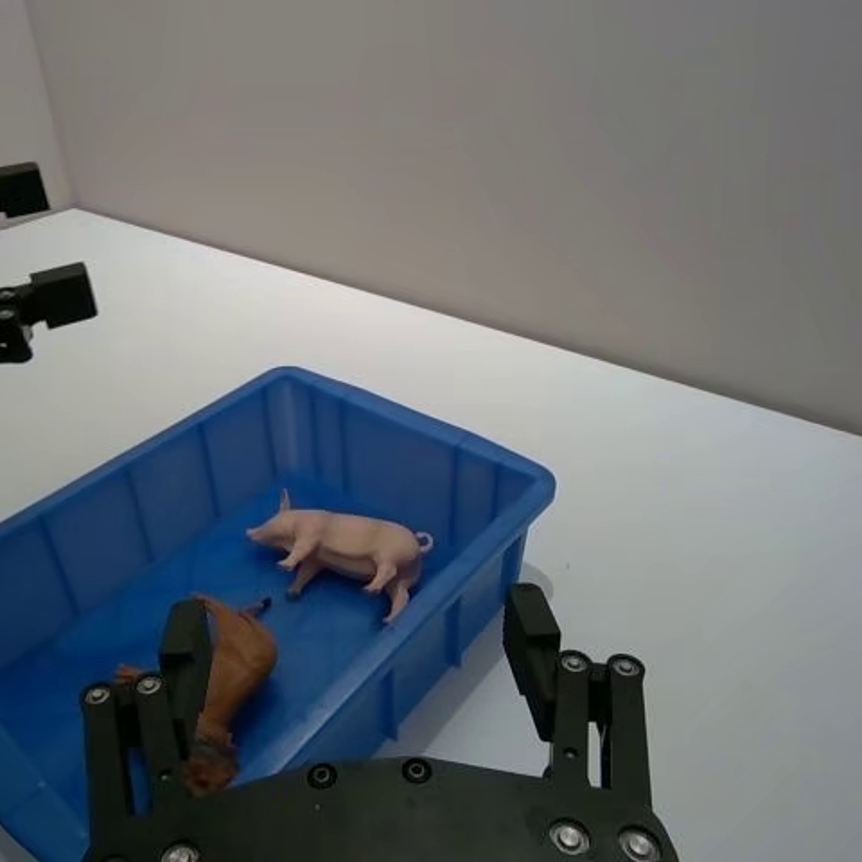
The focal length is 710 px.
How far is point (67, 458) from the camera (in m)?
0.476
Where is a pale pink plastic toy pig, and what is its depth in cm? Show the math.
Pixel: (378, 552)
Edge pixels: (247, 531), (415, 581)
Apparent size = √((415 − 247)² + (581 − 531)²) = 175 px
True size ≈ 9.3 cm
Distance = focal length × true size / apparent size = 710 × 9.3 / 175 = 37.7 cm
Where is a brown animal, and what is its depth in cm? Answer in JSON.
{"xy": [245, 650], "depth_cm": 29.6}
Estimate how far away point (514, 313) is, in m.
0.583
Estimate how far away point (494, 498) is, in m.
0.342
